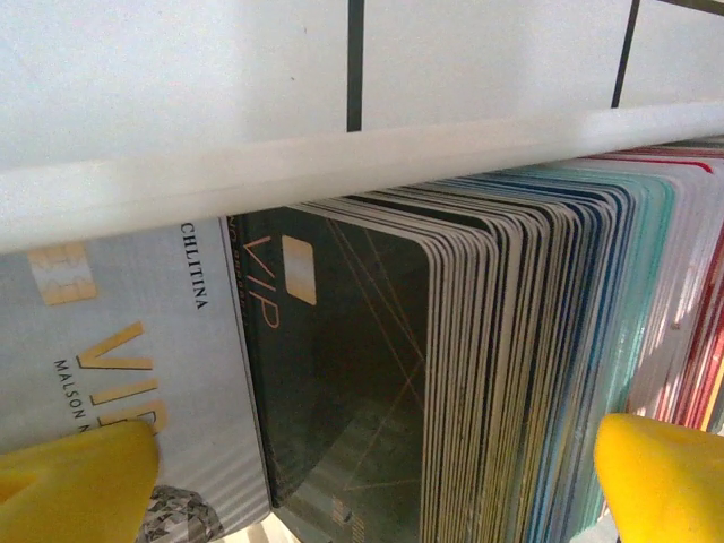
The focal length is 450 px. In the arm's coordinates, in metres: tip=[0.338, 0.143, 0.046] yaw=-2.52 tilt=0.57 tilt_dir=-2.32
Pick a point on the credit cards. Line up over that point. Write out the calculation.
Credit cards: pixel (498, 362)
Spot straight below the gripper: (371, 441)
Gap right in the picture ≈ 0.007 m
Gap up in the picture ≈ 0.028 m
Picture right, in the arm's axes = (cos(yaw), sin(yaw)) = (cos(-2.52), sin(-2.52)) = (-0.813, -0.582)
Picture up, in the arm's axes = (-sin(yaw), cos(yaw)) = (0.582, -0.813)
Move = gap right * picture right + gap up * picture up = 0.007 * (-0.813, -0.582) + 0.028 * (0.582, -0.813) = (0.011, -0.027) m
Target = tip + move = (0.338, 0.143) + (0.011, -0.027) = (0.349, 0.116) m
Distance to move = sqrt(0.011^2 + (-0.027)^2) = 0.029 m
Lined up before moving (within 0.02 m)? 0.029 >= 0.02, so no
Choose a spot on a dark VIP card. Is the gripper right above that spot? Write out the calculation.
Dark VIP card: pixel (339, 373)
Spot straight below the gripper: (371, 441)
Gap right in the picture ≈ -0.010 m
Gap up in the picture ≈ 0.023 m
Picture right, in the arm's axes = (cos(yaw), sin(yaw)) = (cos(-2.52), sin(-2.52)) = (-0.813, -0.582)
Picture up, in the arm's axes = (-sin(yaw), cos(yaw)) = (0.582, -0.813)
Move = gap right * picture right + gap up * picture up = -0.010 * (-0.813, -0.582) + 0.023 * (0.582, -0.813) = (0.022, -0.013) m
Target = tip + move = (0.338, 0.143) + (0.022, -0.013) = (0.360, 0.130) m
Distance to move = sqrt(0.022^2 + (-0.013)^2) = 0.026 m
Lined up (within 0.02 m)? 0.026 >= 0.02, so no
